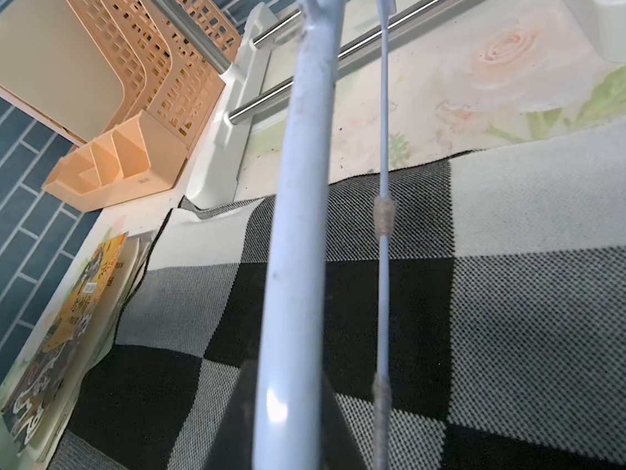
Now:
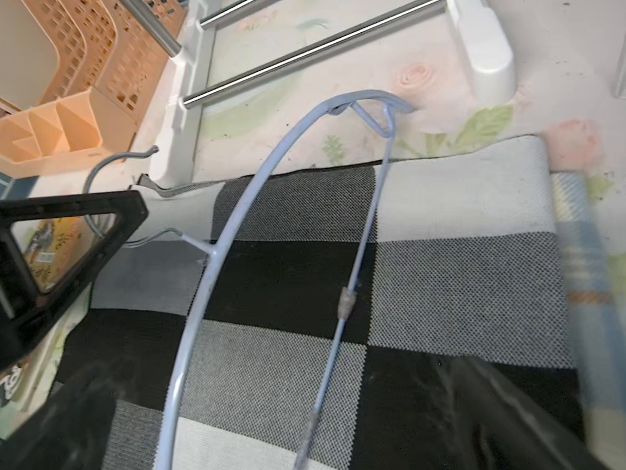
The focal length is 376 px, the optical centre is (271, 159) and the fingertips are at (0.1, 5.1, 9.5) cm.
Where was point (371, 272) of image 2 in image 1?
[447, 302]
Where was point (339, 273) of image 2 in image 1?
[397, 304]
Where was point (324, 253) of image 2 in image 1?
[375, 275]
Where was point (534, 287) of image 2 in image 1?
out of view
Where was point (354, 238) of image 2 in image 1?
[420, 252]
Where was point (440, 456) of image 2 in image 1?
out of view
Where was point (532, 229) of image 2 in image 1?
out of view
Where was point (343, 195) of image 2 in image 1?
[404, 198]
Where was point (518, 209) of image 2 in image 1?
out of view
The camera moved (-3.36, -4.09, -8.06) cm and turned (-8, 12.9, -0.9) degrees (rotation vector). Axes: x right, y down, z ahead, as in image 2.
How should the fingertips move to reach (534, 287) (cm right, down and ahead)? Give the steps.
In image 1: out of view, so can't triangulate
Estimated depth ≈ 23.6 cm
Right of the camera ≈ 16.4 cm
Down from the camera ≈ 7.5 cm
Offset = (right, down, depth) - fingertips = (16.4, 7.5, 23.6) - (0.1, 5.1, 9.5) = (16.3, 2.4, 14.1) cm
If I closed now, would that point be between the fingertips? no
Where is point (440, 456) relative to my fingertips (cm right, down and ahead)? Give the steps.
In image 1: out of view, so can't triangulate
Estimated depth ≈ 22.1 cm
Right of the camera ≈ 9.9 cm
Down from the camera ≈ 16.3 cm
Offset = (right, down, depth) - fingertips = (9.9, 16.3, 22.1) - (0.1, 5.1, 9.5) = (9.8, 11.2, 12.6) cm
If I closed now, would that point be between the fingertips? no
